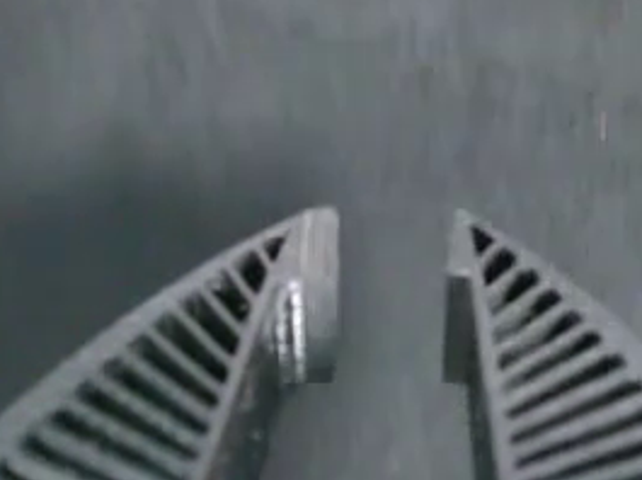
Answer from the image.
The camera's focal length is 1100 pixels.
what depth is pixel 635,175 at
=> Estimated at 6.8 inches.
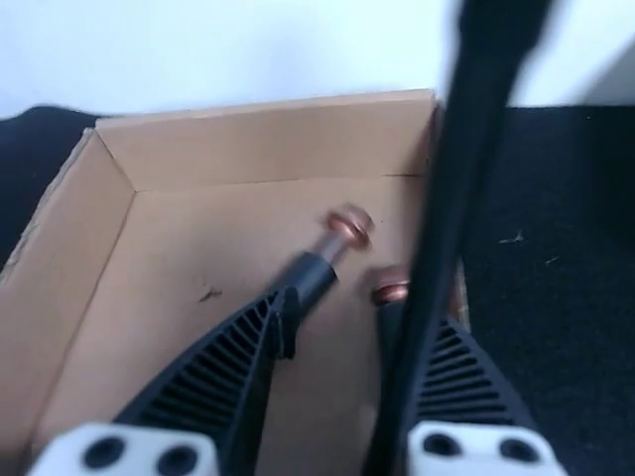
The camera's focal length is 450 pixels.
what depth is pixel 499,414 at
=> Estimated at 3.4 inches.
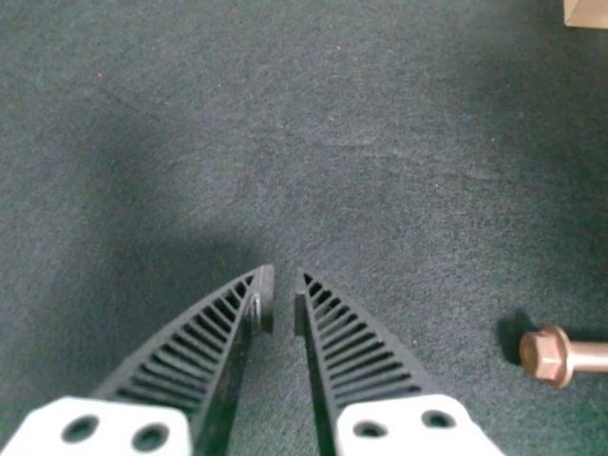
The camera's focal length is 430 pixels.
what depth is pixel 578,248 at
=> Estimated at 6.4 inches.
